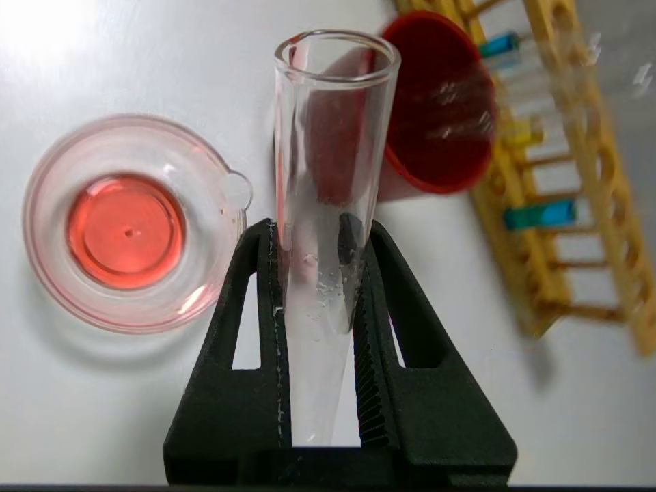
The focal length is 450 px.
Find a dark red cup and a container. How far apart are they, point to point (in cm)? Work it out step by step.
Dark red cup: at (440, 102), depth: about 22.5 cm
Container: at (132, 222), depth: about 21.5 cm
Offset across the image: about 16.5 cm
Depth offset = 22.5 - 21.5 = 1.0 cm
Distance = sqrt(offset across the image^2 + depth offset^2) = sqrt(16.5^2 + 1.0^2) = 16.5 cm
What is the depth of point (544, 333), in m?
0.383
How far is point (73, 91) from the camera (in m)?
0.203
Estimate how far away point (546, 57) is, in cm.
24.8
